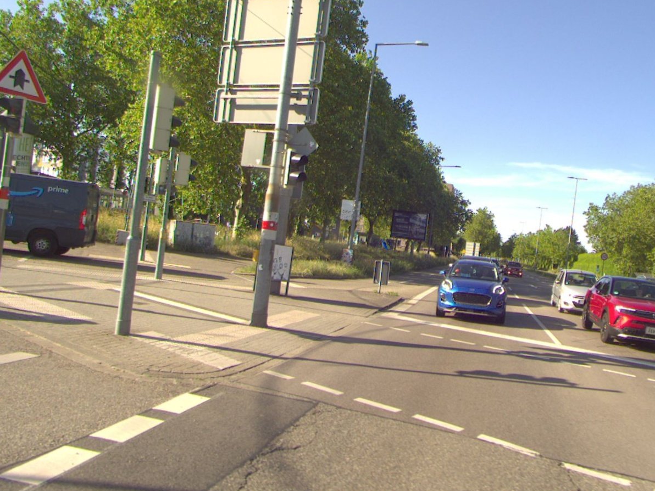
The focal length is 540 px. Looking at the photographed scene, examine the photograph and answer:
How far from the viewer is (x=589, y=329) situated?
556 inches

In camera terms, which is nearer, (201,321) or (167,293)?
(201,321)

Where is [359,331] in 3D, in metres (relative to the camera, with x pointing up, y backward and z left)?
(-1.57, -10.32, -0.62)

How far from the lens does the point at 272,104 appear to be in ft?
32.1

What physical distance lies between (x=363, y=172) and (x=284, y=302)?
21.7 m

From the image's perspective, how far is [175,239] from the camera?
87.1 ft

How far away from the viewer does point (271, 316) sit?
35.2ft

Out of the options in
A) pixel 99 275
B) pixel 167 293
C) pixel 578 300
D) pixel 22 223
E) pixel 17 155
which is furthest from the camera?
pixel 17 155

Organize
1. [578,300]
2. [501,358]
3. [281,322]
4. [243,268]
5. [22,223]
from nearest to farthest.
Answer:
[501,358] < [281,322] < [22,223] < [578,300] < [243,268]

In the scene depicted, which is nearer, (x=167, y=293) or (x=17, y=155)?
(x=167, y=293)

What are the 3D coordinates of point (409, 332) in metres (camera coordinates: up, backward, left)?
(-1.69, -10.89, -1.68)

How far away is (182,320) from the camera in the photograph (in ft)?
29.8

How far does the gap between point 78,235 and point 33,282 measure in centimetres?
542

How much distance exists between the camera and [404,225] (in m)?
56.3

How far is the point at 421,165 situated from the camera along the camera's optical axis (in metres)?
60.0

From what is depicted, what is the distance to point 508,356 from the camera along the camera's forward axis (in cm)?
901

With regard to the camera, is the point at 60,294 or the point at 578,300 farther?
the point at 578,300

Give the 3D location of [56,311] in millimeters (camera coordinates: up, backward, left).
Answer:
(-930, -8497, 3894)

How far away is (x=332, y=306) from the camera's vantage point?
1372 centimetres

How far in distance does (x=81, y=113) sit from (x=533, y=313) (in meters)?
44.1

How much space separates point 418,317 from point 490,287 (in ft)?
6.47

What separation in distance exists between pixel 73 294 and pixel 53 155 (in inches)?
1451

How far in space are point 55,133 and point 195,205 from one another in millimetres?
18755
